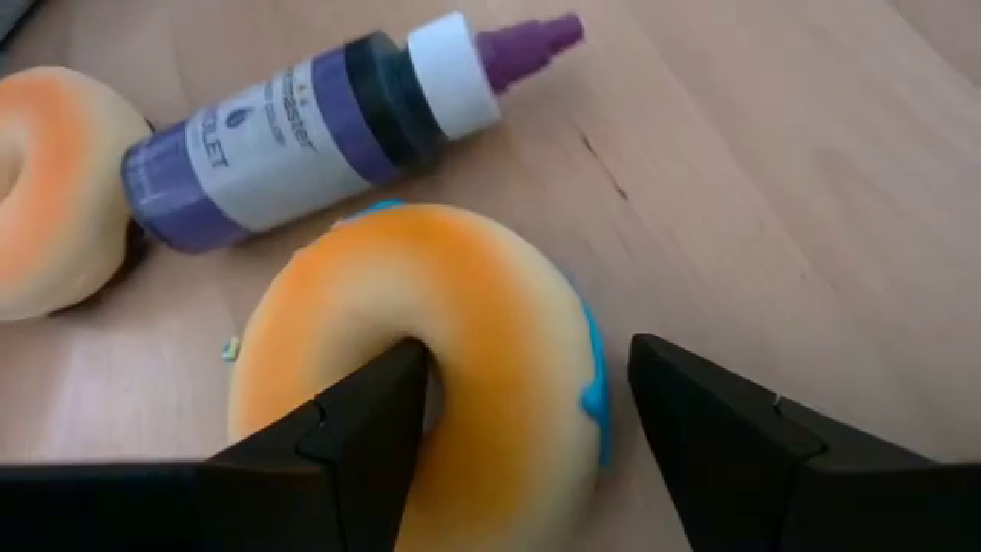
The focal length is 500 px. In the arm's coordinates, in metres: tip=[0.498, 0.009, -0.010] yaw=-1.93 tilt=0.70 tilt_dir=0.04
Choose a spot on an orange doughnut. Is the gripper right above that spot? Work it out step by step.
Orange doughnut: pixel (445, 345)
Where the gripper would land: (536, 358)
Gap right in the image: about -0.012 m
Gap up in the image: about 0.001 m
Image right, in the arm's axes = (cos(yaw), sin(yaw)) = (cos(-1.93), sin(-1.93)) = (-0.352, -0.936)
Image up, in the arm's axes = (-sin(yaw), cos(yaw)) = (0.936, -0.352)
Move = gap right * image right + gap up * image up = -0.012 * (-0.352, -0.936) + 0.001 * (0.936, -0.352) = (0.005, 0.011) m
Target = tip + move = (0.498, 0.009) + (0.005, 0.011) = (0.503, 0.020) m
Length of the move = sqrt(0.005^2 + 0.011^2) = 0.012 m
Lined up (within 0.02 m)? 0.012 < 0.02, so yes
